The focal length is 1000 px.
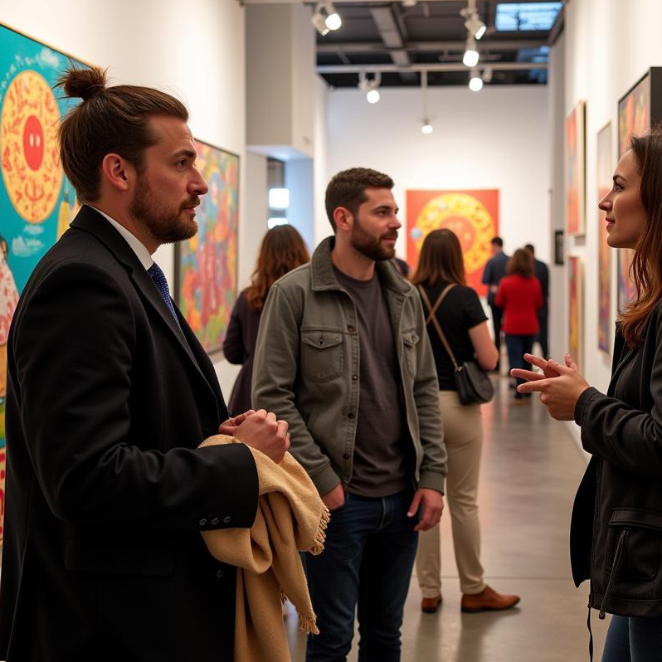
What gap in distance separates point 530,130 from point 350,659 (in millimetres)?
13533

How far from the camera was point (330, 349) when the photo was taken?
2.84 meters

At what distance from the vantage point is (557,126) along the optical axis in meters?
12.9

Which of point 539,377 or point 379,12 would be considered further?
point 379,12

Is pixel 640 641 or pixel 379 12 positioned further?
pixel 379 12

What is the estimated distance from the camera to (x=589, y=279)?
7.68 meters

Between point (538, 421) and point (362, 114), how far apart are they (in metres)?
8.32

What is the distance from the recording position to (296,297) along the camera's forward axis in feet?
9.46

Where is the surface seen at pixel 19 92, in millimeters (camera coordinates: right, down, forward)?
(-1232, -944, 4013)

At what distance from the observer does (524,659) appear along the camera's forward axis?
4.04m

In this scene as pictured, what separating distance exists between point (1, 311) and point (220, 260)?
3.84 m

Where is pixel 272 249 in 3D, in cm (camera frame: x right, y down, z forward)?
(-26, -36, 446)

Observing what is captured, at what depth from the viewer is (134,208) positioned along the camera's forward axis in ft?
5.72

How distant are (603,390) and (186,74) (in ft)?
11.8

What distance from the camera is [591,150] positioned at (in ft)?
25.2

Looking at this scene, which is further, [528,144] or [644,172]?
[528,144]

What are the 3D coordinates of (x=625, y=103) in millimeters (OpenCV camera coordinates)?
(1647, -1272, 5541)

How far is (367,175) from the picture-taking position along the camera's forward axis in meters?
3.03

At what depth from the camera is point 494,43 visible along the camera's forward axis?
14045 millimetres

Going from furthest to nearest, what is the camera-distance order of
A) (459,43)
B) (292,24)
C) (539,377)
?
(459,43) → (292,24) → (539,377)

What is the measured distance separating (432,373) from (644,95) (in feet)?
7.78

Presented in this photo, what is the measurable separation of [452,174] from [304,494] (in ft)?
50.1

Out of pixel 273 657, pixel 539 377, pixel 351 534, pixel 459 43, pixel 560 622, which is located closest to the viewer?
pixel 273 657
